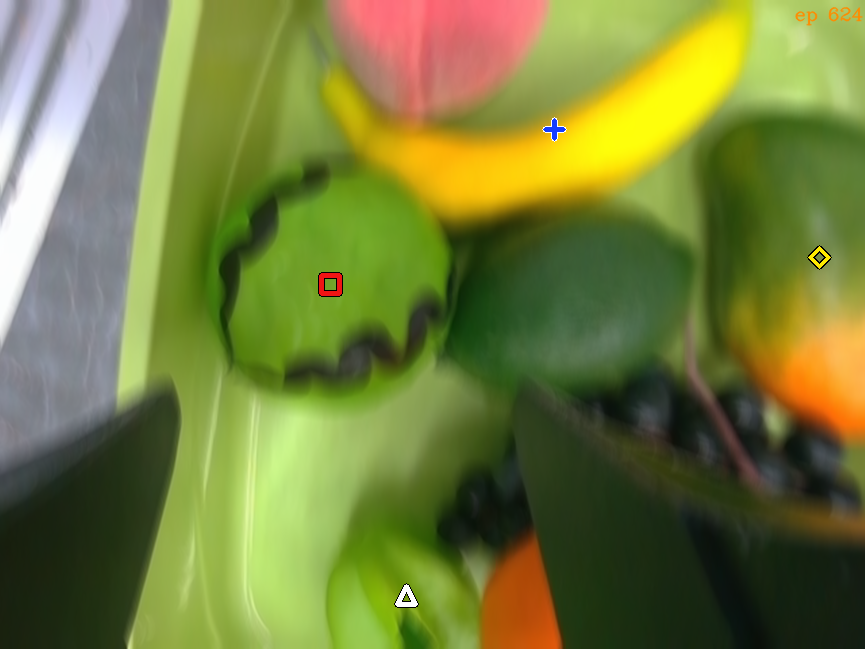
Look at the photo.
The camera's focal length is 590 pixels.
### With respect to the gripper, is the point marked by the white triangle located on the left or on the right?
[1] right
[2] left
1

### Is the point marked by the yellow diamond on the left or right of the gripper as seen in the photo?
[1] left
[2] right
2

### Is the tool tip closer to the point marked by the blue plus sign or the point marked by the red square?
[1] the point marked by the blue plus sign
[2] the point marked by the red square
2

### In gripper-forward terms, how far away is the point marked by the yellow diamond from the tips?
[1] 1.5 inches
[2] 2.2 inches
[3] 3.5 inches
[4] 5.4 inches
2

